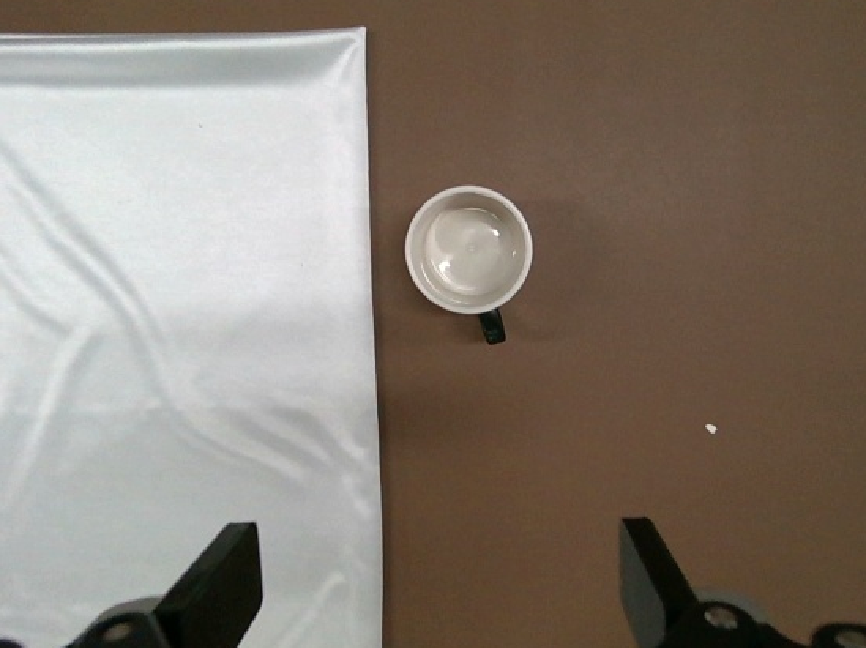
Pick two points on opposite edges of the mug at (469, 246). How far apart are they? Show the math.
Real size ≈ 10.4 cm
Edge pixels: (447, 310), (489, 189)
Size in the image = √((489 - 447)² + (310 - 189)²) = 128 px
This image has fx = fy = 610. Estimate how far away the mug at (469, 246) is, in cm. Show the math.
Distance = focal length × real size / size in the image = 610 × 10.4 / 128 = 49.6 cm
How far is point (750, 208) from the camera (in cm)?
52.8
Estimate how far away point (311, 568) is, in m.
0.568
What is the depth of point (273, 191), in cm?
53.4
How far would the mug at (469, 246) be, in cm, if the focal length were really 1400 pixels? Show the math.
Distance = focal length × real size / size in the image = 1400 × 10.4 / 128 = 113.8 cm
